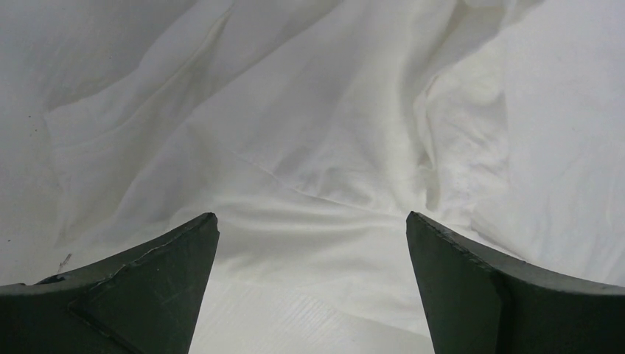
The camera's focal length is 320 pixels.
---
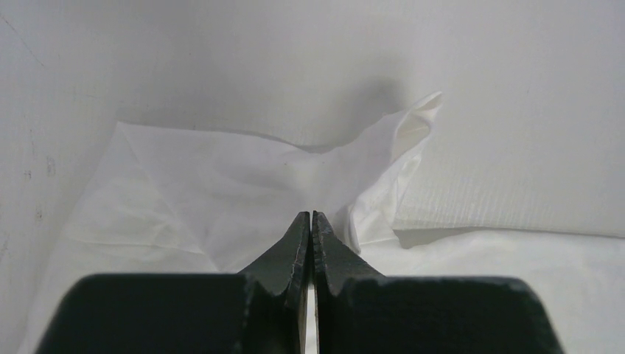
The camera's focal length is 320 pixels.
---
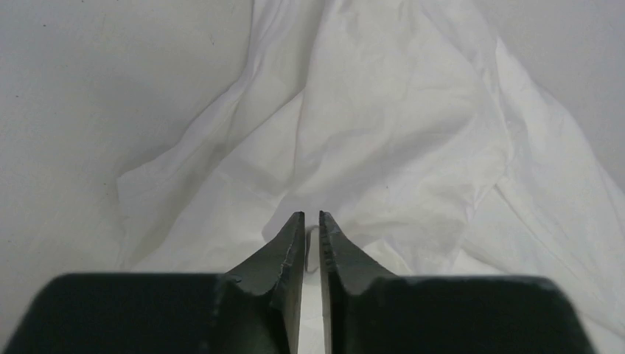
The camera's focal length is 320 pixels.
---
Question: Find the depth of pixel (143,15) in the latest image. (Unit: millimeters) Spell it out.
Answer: one hundred seventy-six millimetres

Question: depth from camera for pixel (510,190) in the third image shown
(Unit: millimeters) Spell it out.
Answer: two hundred sixty-nine millimetres

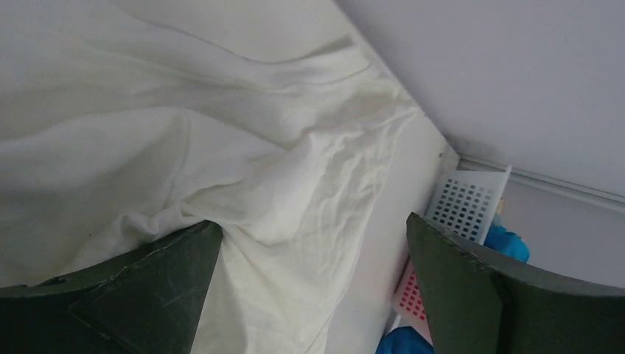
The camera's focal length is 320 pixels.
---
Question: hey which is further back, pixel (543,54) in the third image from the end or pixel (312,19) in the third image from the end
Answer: pixel (543,54) in the third image from the end

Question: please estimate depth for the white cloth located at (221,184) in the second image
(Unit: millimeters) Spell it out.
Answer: one hundred eighty-three millimetres

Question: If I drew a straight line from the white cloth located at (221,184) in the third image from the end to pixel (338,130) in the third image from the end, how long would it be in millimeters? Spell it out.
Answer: seventy-six millimetres

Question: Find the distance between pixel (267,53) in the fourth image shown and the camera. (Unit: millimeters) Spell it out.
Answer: one hundred seventy-four millimetres

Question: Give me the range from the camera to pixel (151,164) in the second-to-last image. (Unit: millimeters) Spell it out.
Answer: one hundred eighty-six millimetres

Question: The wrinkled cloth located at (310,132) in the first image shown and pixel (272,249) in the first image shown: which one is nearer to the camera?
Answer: the wrinkled cloth located at (310,132) in the first image shown

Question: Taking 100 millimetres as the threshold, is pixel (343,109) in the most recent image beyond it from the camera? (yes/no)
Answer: yes

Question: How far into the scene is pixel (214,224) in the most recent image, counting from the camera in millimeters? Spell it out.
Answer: one hundred forty millimetres

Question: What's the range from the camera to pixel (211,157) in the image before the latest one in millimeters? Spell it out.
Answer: one hundred ninety-five millimetres

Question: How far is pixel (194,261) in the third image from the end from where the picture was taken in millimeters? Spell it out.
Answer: one hundred eighty-seven millimetres

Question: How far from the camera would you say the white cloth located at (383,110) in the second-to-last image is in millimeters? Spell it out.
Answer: two hundred twenty millimetres

